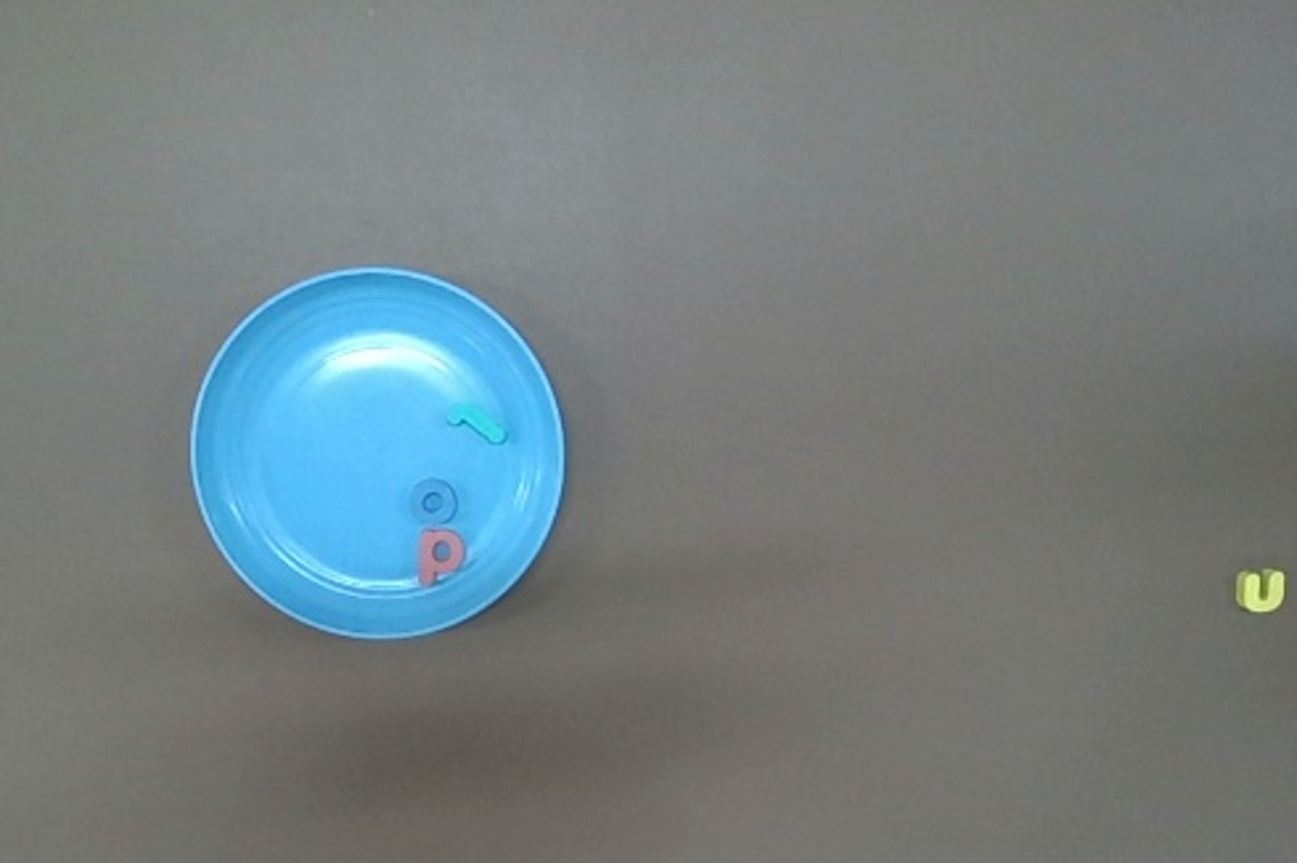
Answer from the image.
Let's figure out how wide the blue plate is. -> 7.7 inches.
